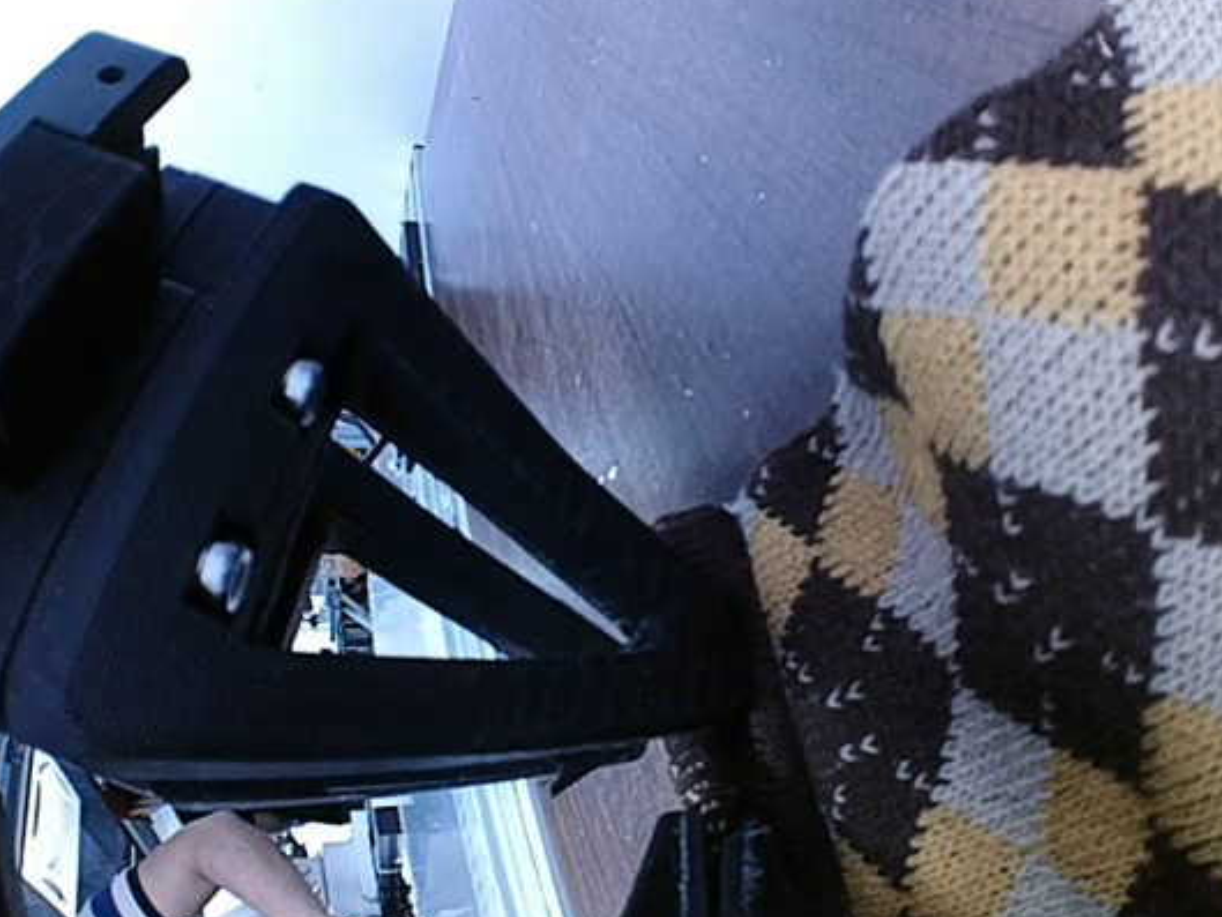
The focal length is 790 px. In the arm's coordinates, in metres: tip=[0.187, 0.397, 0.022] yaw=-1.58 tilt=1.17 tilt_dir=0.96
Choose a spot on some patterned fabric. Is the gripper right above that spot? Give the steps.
Patterned fabric: at (1091, 550)
Where the gripper would land: (804, 824)
Gap right in the image ≈ 0.055 m
Gap up in the image ≈ 0.040 m
Image right, in the arm's axes = (cos(yaw), sin(yaw)) = (cos(-1.58), sin(-1.58)) = (-0.009, -1.000)
Image up, in the arm's axes = (-sin(yaw), cos(yaw)) = (1.000, -0.009)
Move = gap right × image right + gap up × image up = 0.055 × (-0.009, -1.000) + 0.040 × (1.000, -0.009) = (0.040, -0.055) m
Goal = tip + move = (0.187, 0.397) + (0.040, -0.055) = (0.227, 0.342) m
Distance to move = √(0.040² + (-0.055)²) = 0.068 m
Lined up (within 0.02 m)? 0.068 ≥ 0.02, so no
